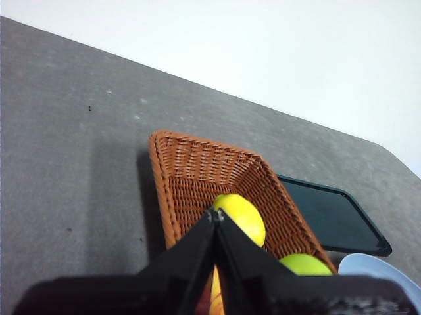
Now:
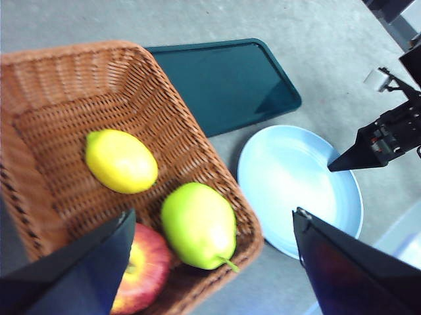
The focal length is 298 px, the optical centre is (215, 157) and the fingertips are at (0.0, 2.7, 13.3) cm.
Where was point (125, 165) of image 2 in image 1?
[243, 222]
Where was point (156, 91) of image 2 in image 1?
[268, 188]
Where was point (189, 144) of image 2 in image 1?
[292, 231]
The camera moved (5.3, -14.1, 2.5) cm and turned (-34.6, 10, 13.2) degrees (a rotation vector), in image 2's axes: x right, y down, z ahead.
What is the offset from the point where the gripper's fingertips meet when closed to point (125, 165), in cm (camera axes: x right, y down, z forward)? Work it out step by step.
Match in image 1: (243, 222)
Lens distortion: small
Without the rotation = (243, 222) rotated by (34.6, -10, -13.2) degrees = (182, 34)
Shift in y = 34 − 165 = -131 px
Pixels from centre = 34 − 157 = -123 px
Depth = (focal length × move down − pixels from centre × move ahead) / shift = (298 × (-14.1) − (-123) × 2.5) / (-131) = (-4201.8 − (-307.5)) / (-131) = -3894.3 / (-131) = 29.7 cm
Right of the camera = (x − centre x) × depth / focal length = (125 − 215) × 29.7 / 298 = -9.0 cm
Down from the camera = (y − centre y) × depth / focal length = (165 − 157) × 29.7 / 298 = 0.8 cm
From the fingertips = (right, down, depth) − fingertips = (-9.0, 0.8, 29.7) − (0.0, 2.7, 13.3) = (-9.0, -1.9, 16.4) cm
Between the fingers? no
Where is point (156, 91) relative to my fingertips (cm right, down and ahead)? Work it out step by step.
Match in image 1: (268, 188)
Lens distortion: small
Without the rotation = (268, 188) rotated by (34.6, -10, -13.2) degrees = (201, -12)
Shift in y = -12 − 91 = -103 px
Pixels from centre = -12 − 157 = -169 px
Depth = (focal length × move down − pixels from centre × move ahead) / shift = (298 × (-14.1) − (-169) × 2.5) / (-103) = (-4201.8 − (-422.5)) / (-103) = -3779.3 / (-103) = 36.7 cm
Right of the camera = (x − centre x) × depth / focal length = (156 − 215) × 36.7 / 298 = -7.3 cm
Down from the camera = (y − centre y) × depth / focal length = (91 − 157) × 36.7 / 298 = -8.1 cm
From the fingertips = (right, down, depth) − fingertips = (-7.3, -8.1, 36.7) − (0.0, 2.7, 13.3) = (-7.3, -10.8, 23.4) cm
Between the fingers? no
